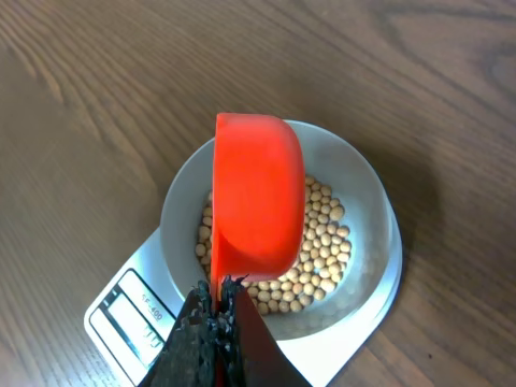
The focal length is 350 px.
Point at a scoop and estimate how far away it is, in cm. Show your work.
Location: (257, 156)
Edge pixels: (256, 279), (260, 115)
Size in the image = √((260 - 256)² + (279 - 115)²) = 164 px
Physical size ≈ 5.2 cm
Distance from the camera = focal length · physical size / size in the image = 350 · 5.2 / 164 = 11.1 cm
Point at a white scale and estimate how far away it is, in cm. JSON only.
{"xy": [132, 311], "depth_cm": 25.5}
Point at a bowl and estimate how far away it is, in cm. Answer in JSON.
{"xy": [335, 165], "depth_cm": 19.7}
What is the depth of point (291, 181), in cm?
10.3
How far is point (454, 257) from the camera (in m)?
0.226
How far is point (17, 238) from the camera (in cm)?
33.0
